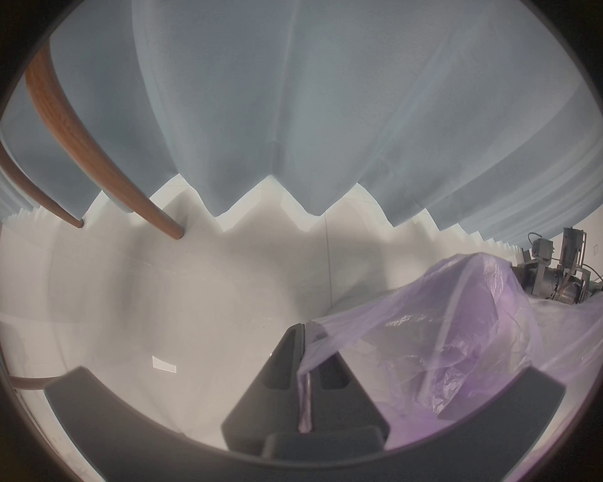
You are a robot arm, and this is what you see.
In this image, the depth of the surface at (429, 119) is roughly 7 in.
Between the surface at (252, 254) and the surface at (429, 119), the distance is 15 in.
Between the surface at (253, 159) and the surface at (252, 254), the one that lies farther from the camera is the surface at (252, 254).
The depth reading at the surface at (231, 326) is 10 in.
